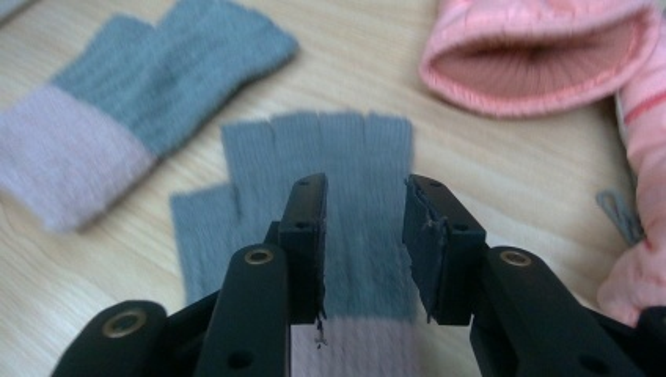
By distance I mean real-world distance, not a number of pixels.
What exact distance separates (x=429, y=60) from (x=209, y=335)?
0.499ft

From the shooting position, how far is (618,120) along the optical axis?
0.16 m

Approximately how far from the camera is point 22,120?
0.17 meters

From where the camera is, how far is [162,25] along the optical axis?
0.20m

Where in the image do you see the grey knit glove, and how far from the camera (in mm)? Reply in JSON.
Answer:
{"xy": [346, 228], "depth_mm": 147}

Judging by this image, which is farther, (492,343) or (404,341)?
(404,341)

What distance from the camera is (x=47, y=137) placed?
0.16m

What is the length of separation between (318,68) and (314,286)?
0.503 feet

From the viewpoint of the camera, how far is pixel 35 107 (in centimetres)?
17.2

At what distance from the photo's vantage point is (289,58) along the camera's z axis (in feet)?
0.66

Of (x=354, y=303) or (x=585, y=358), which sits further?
(x=354, y=303)

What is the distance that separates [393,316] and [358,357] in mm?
21

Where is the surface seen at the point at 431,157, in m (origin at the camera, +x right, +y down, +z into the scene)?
(0.049, -0.015, 0.171)

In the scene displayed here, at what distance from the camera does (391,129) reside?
6.80 inches

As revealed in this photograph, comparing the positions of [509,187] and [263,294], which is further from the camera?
[509,187]

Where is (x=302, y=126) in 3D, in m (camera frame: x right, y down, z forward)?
(-0.015, -0.032, 0.175)

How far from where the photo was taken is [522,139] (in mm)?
174

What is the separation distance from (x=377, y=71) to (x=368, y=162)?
0.06 metres
